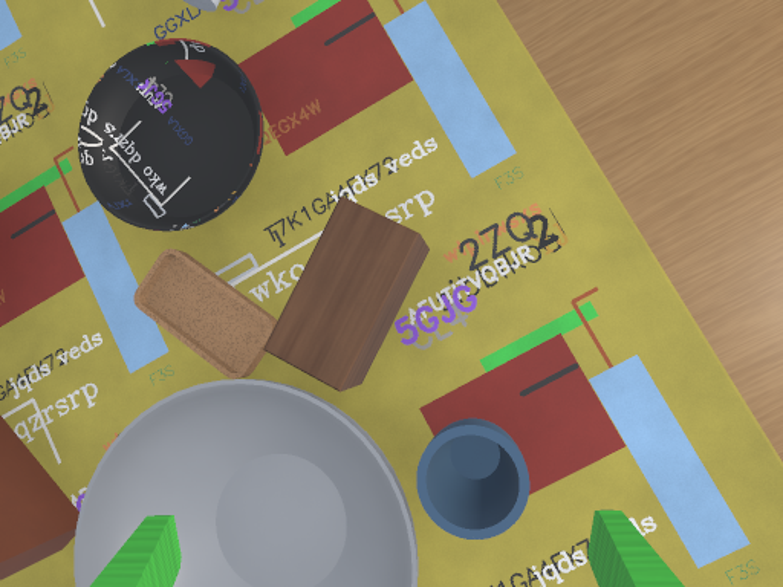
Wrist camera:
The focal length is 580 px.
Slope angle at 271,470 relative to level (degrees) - 0°
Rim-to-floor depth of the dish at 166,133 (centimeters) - 1.9 cm
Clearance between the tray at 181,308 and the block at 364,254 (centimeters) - 1.3 cm
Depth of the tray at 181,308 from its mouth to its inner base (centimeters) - 0.8 cm
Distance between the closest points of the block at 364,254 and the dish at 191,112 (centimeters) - 5.9 cm
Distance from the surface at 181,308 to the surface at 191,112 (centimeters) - 11.2 cm
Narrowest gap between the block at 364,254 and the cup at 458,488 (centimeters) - 4.5 cm
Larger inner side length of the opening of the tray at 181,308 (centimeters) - 7.2 cm
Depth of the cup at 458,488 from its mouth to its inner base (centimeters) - 5.8 cm
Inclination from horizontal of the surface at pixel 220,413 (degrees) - 48°
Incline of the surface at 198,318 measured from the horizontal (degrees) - 0°
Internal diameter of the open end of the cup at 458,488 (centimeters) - 3.8 cm
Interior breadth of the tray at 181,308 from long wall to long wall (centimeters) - 3.3 cm
